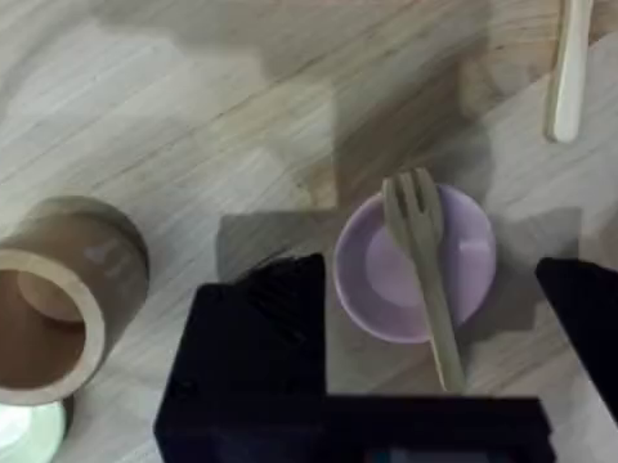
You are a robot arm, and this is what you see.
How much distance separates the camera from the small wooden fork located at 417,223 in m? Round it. 0.21 m
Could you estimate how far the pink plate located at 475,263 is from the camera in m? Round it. 0.22 m
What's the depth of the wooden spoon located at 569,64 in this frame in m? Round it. 0.21 m
